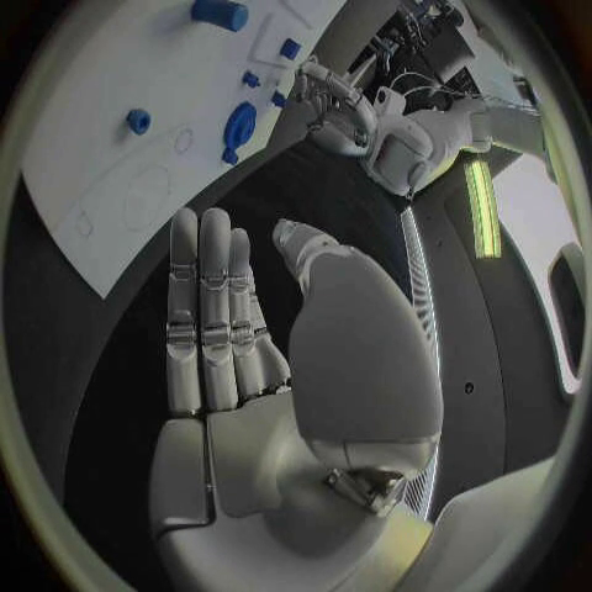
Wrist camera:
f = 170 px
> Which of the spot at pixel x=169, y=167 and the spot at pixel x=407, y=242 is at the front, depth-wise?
spot at pixel x=169, y=167
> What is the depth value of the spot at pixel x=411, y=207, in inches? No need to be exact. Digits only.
83
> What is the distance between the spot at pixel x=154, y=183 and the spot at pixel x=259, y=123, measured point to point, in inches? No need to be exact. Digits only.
8
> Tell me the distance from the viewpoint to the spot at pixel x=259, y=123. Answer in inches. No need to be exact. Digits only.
10
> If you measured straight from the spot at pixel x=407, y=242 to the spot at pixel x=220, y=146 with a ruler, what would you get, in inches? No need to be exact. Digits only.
95
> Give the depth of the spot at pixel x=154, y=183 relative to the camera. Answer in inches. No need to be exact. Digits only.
5
